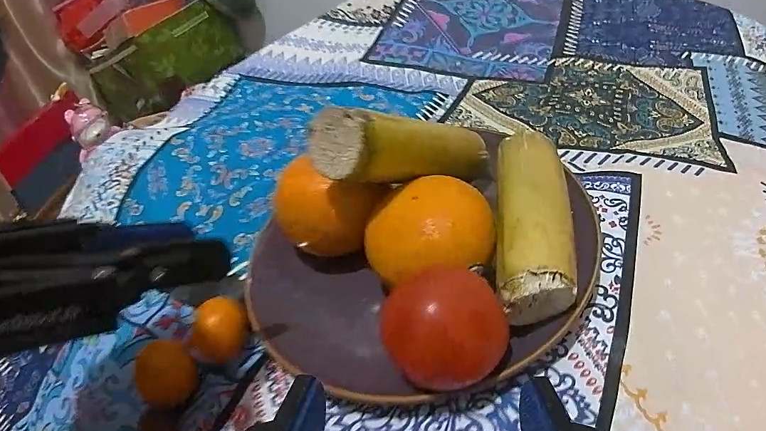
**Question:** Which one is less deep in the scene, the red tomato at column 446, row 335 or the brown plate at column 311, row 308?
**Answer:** The red tomato

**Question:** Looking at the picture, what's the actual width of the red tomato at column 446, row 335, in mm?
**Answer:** 47 millimetres

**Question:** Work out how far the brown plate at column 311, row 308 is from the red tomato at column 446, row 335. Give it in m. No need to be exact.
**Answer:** 0.10 metres

